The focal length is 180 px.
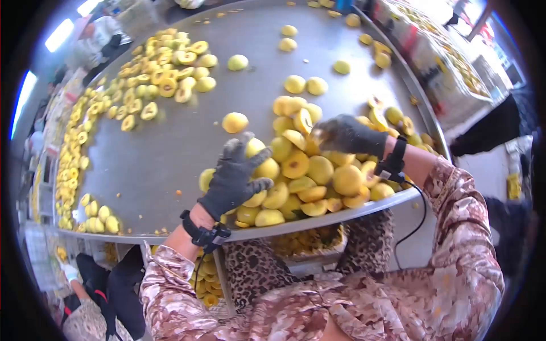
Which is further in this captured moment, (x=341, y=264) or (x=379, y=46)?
(x=379, y=46)

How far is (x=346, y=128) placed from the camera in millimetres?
299

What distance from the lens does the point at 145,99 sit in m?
0.479

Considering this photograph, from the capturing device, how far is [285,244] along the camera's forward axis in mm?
643

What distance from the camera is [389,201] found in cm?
37.1

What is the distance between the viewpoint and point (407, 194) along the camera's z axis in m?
0.381

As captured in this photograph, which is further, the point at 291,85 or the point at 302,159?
the point at 291,85

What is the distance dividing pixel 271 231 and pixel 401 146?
12.16 inches

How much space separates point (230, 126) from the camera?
0.453m

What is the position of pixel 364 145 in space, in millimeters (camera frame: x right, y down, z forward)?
(155, -48, 284)

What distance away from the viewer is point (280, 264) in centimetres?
46.4

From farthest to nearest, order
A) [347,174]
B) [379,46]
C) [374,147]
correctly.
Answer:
[379,46]
[347,174]
[374,147]

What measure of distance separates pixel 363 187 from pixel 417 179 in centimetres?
13.8

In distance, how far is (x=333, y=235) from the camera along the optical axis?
25.84 inches

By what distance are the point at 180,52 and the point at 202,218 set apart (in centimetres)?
66.8

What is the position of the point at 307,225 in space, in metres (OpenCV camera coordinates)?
(0.064, 0.112, 0.357)

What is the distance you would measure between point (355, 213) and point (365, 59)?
1.982ft

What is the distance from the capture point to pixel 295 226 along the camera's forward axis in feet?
1.167

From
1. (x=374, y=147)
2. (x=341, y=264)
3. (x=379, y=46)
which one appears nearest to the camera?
(x=374, y=147)

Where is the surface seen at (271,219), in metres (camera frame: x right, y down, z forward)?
(-0.012, 0.098, 0.357)

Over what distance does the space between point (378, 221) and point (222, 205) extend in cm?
43.1

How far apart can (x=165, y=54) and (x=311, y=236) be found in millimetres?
991
